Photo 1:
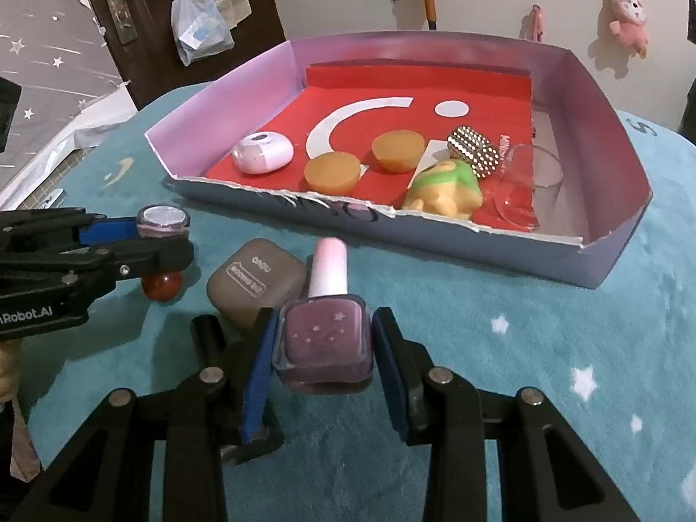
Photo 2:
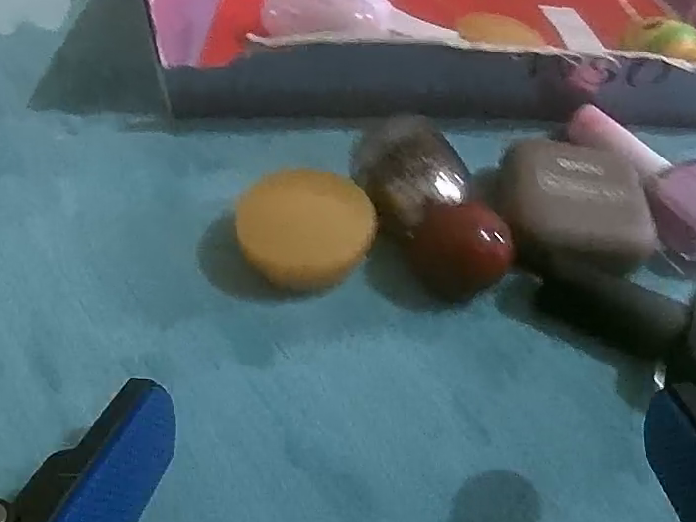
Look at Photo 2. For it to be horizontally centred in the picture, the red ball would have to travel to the left.
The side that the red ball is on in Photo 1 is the left.
